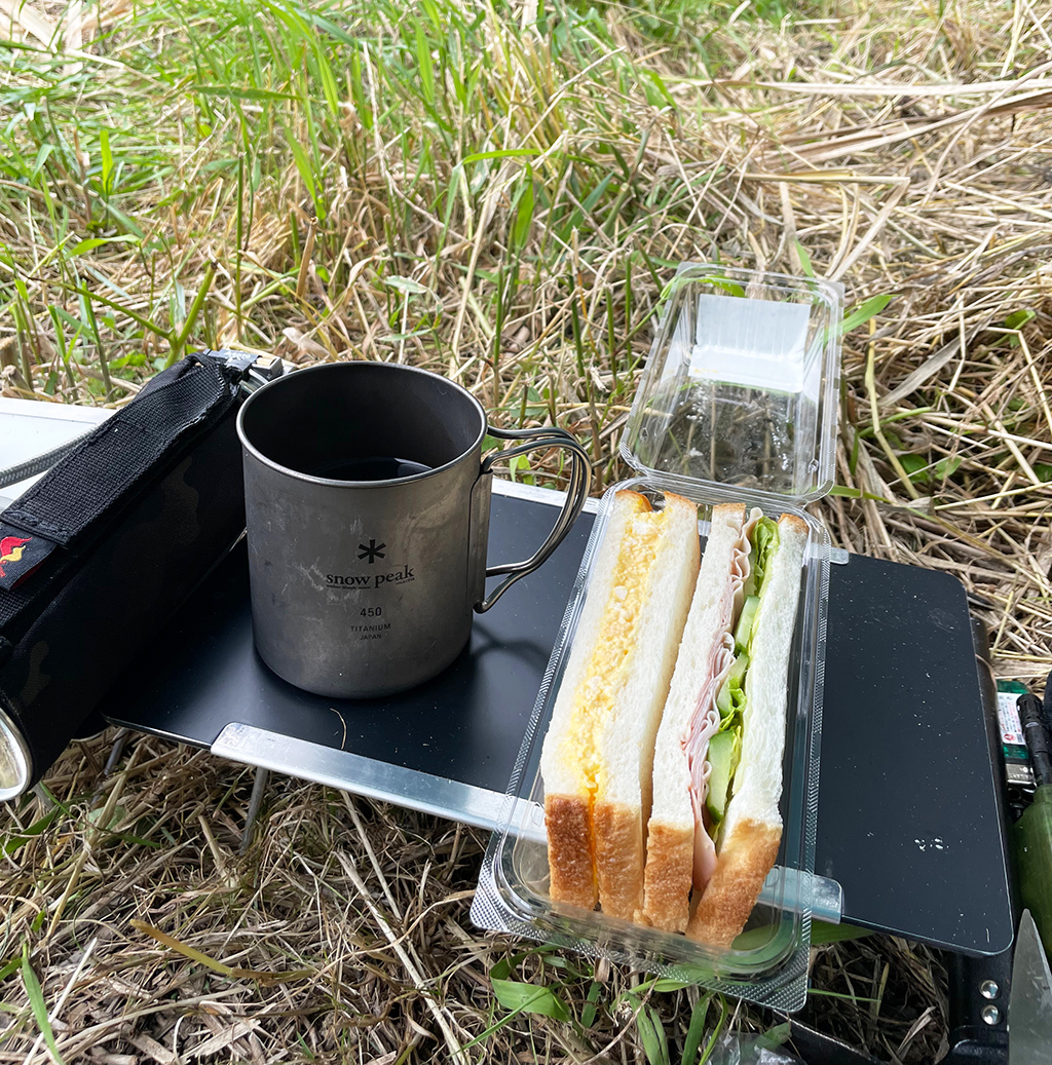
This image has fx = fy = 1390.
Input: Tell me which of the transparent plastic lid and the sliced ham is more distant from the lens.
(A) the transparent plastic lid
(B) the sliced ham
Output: A
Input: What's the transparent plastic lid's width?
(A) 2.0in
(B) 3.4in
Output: B
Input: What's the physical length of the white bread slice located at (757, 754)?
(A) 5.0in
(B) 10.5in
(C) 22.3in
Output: A
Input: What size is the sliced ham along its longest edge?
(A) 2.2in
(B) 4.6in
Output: B
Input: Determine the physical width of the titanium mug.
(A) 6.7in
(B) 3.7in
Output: B
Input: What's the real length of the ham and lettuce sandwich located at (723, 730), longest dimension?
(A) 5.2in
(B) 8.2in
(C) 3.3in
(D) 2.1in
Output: A
